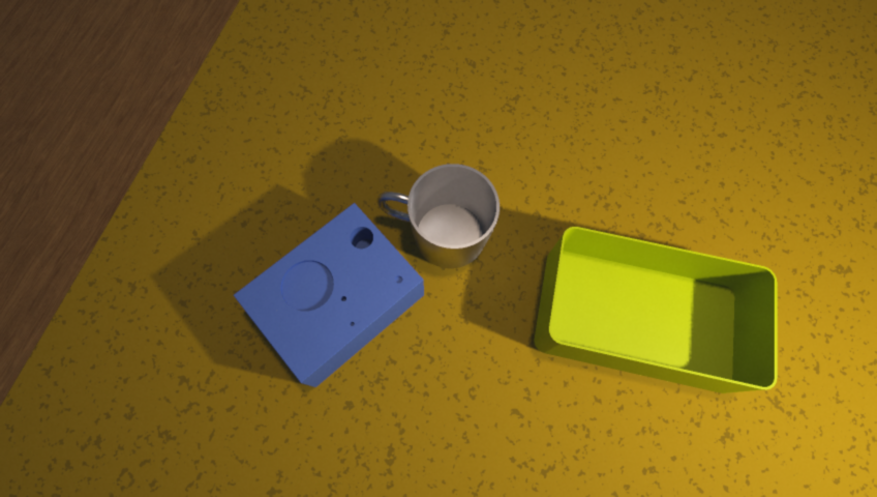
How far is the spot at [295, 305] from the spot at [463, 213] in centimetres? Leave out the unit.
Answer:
23.1
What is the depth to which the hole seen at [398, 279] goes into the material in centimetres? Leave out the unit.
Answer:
0.3
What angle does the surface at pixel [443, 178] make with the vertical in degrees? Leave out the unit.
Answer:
3
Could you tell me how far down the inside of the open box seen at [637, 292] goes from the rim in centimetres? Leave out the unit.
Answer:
7.2
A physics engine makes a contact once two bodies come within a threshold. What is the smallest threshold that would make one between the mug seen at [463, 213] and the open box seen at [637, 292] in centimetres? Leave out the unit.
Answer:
7.3
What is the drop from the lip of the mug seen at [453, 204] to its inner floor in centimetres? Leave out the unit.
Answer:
8.8
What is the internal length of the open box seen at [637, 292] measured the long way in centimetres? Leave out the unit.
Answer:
22.2
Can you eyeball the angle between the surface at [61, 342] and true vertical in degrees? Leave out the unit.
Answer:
90
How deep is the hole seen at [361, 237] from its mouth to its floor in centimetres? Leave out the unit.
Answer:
3.9
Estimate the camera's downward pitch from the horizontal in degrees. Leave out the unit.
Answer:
71
